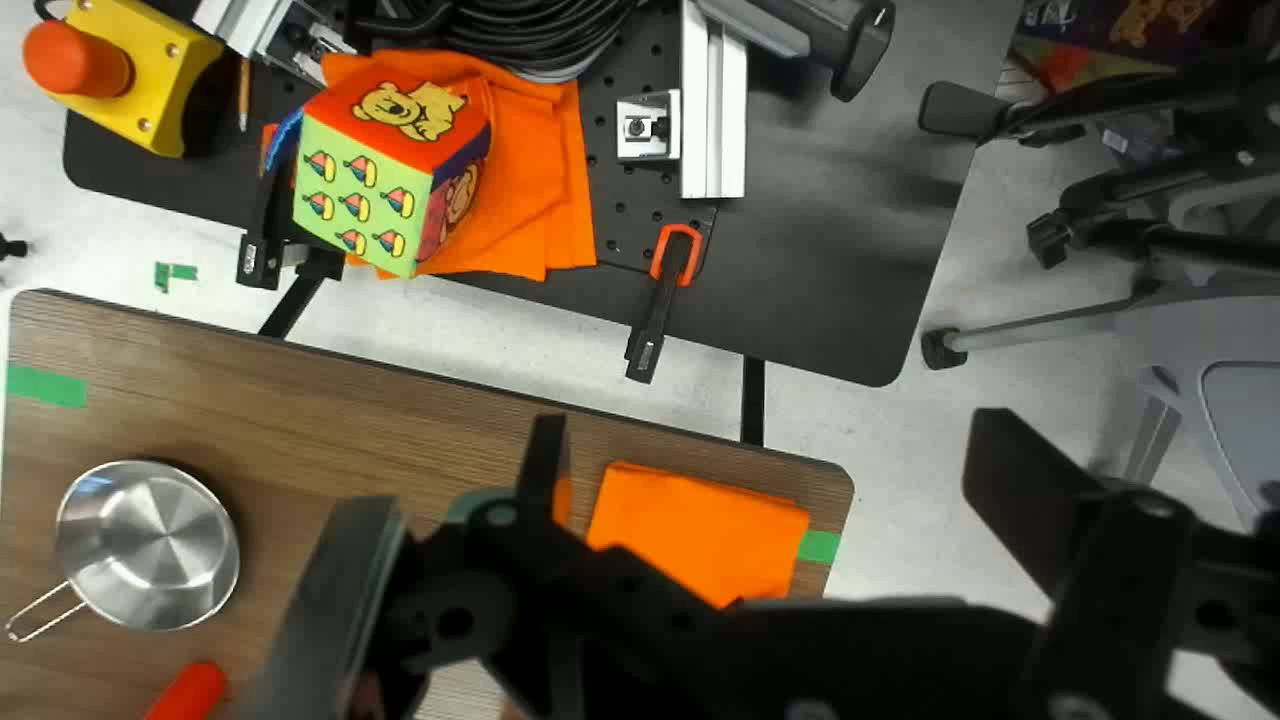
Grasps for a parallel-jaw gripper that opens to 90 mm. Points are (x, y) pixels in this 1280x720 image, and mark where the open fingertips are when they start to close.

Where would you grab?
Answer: [[634, 292], [685, 306]]

